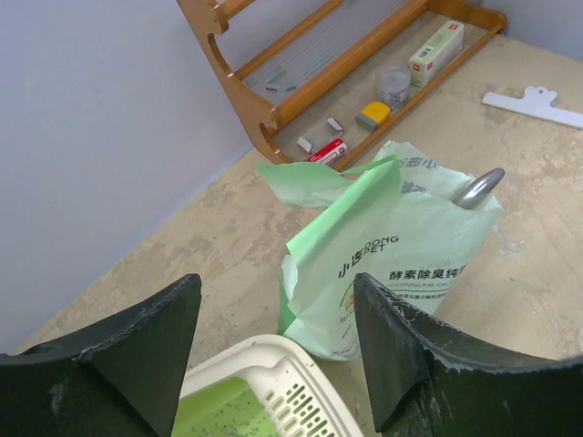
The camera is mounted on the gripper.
Q1. The litter box seen at (264, 389) is the destination. Which way should the bag seen at (389, 223) be pushed: left or right?
(A) right
(B) left
A1. (B) left

Q2. Can you tell if the shiny metal scoop seen at (475, 193) is to the right of your hand?
(A) Yes
(B) No
A2. (A) Yes

Q3. Taking the litter box seen at (264, 389) as the starting point, is the bag seen at (389, 223) up or down in the frame?
(A) up
(B) down
A3. (A) up

Q4. Relative to where the litter box seen at (264, 389) is in the frame, is the shiny metal scoop seen at (475, 193) up or down?
(A) down
(B) up
A4. (B) up

Q5. So if the arm pushes the gripper 8 cm forward, do the fingertips end up past the shiny metal scoop seen at (475, 193) or not?
(A) Yes
(B) No
A5. (B) No

